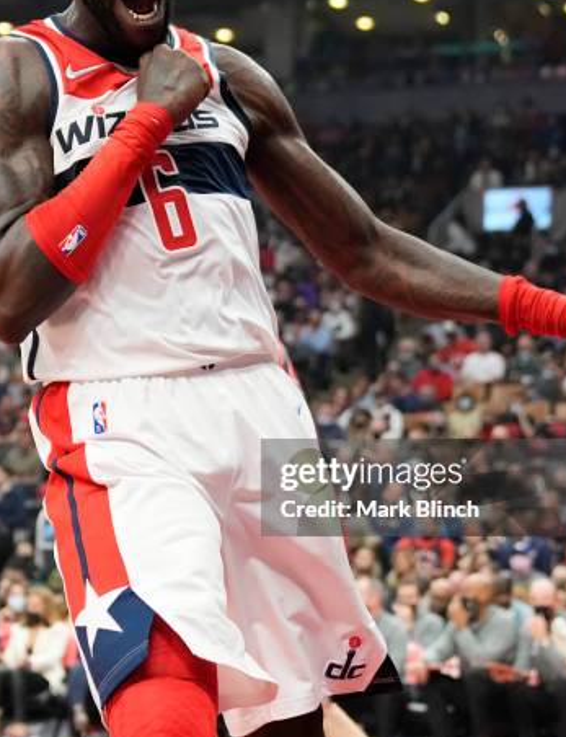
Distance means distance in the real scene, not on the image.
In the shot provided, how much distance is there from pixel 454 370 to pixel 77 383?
1328cm

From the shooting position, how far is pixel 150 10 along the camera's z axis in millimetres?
2825

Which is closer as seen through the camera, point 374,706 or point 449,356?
point 374,706

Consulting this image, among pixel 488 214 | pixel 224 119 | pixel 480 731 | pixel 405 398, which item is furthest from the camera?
pixel 488 214

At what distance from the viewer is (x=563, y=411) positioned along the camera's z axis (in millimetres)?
14252

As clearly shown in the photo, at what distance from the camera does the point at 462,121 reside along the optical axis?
2253 centimetres

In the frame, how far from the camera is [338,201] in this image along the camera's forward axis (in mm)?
3191

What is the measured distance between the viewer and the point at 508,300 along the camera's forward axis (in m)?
2.97

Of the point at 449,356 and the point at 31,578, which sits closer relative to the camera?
the point at 31,578

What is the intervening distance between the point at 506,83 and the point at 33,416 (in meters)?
20.5

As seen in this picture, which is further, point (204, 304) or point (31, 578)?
point (31, 578)

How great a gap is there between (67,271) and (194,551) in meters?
0.49

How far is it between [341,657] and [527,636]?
20.9 ft

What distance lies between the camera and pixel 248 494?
2.76 meters

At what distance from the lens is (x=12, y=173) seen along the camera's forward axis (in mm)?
2712

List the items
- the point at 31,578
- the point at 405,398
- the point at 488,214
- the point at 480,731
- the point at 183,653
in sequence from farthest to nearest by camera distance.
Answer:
1. the point at 488,214
2. the point at 405,398
3. the point at 31,578
4. the point at 480,731
5. the point at 183,653

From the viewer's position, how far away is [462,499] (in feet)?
11.2

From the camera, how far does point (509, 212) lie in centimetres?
2065

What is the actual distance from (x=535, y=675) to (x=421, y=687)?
0.69 metres

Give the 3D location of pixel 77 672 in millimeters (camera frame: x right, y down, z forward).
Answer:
(-1294, 1914, 10260)

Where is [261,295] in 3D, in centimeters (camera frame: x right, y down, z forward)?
(-4, -13, 293)

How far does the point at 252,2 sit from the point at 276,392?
23.6 m

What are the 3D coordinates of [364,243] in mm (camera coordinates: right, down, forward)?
(162, -248, 3209)
